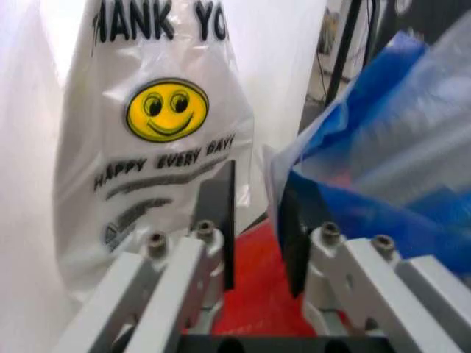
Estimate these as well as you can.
Query: Measure longest side of the yellow smiley at (169, 109).
[A] 10.7 cm
[B] 37.1 cm
[C] 19.9 cm
[D] 69.1 cm
Result: [A] 10.7 cm
Query: What is the distance between the camera and the yellow smiley at (169, 109)?
[A] 17.3 cm
[B] 60.4 cm
[C] 32.3 cm
Result: [C] 32.3 cm
